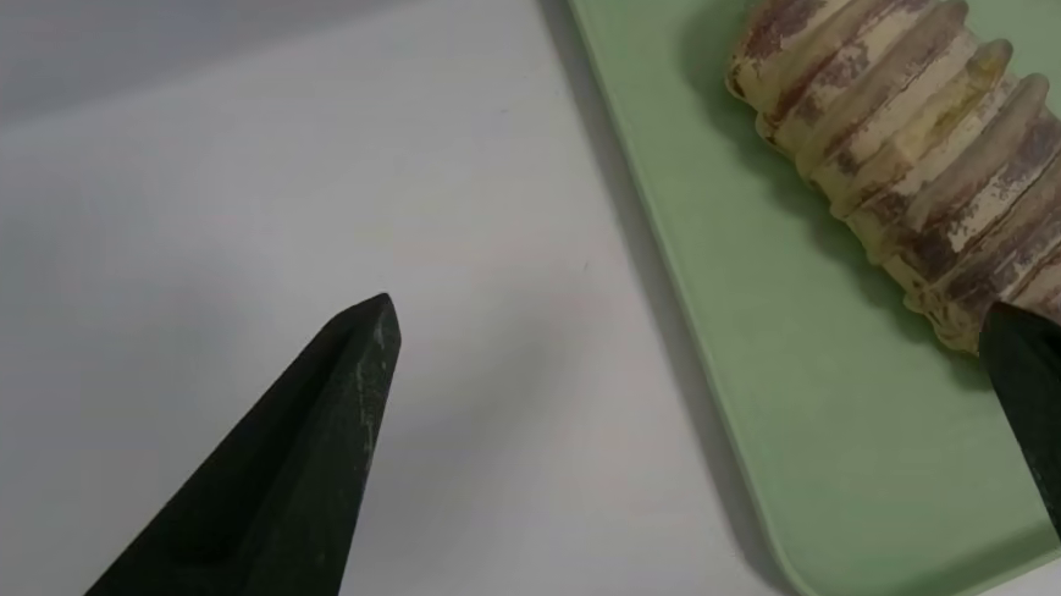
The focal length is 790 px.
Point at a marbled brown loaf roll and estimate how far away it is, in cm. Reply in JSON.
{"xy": [977, 193], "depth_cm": 20.7}
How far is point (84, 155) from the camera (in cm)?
22.2
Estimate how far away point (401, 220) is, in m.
0.230
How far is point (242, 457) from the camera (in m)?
0.086
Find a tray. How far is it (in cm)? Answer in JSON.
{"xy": [901, 514], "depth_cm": 23.6}
